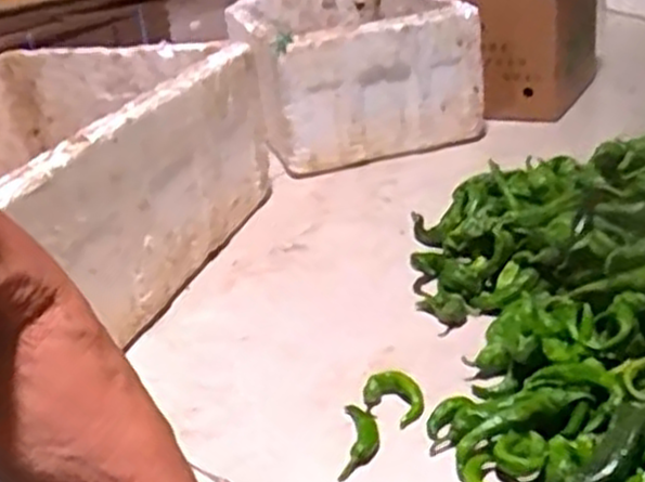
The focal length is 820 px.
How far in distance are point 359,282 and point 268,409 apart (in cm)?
25.3

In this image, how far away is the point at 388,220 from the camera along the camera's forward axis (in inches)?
45.70

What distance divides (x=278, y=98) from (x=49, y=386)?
0.964 m

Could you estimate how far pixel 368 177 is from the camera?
1.324 m

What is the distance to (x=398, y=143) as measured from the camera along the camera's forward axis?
1342mm

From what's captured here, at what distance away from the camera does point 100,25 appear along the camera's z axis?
206.6cm

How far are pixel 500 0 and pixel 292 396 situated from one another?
833 mm

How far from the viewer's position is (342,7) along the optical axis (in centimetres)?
169.7

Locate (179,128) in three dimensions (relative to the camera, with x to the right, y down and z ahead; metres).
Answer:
(-0.171, -0.135, 0.975)

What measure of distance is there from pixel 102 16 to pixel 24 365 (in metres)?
1.896

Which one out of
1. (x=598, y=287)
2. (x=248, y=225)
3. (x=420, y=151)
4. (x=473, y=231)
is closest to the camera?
(x=598, y=287)

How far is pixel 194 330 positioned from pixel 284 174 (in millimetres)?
468

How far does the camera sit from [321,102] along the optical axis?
4.202 ft

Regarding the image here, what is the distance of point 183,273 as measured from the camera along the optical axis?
1024 millimetres

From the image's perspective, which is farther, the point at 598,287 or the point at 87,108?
the point at 87,108

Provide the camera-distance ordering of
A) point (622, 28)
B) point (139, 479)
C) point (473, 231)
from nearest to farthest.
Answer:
point (139, 479)
point (473, 231)
point (622, 28)

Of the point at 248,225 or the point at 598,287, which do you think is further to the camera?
the point at 248,225

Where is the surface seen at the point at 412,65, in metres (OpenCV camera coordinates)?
(0.144, -0.281, 1.308)

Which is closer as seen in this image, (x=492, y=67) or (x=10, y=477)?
(x=10, y=477)

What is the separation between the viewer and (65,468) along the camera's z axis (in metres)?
0.359

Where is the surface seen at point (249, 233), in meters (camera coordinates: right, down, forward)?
(-0.103, -0.011, 1.158)

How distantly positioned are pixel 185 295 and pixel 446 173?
0.509 m

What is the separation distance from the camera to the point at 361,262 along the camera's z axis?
1035 millimetres
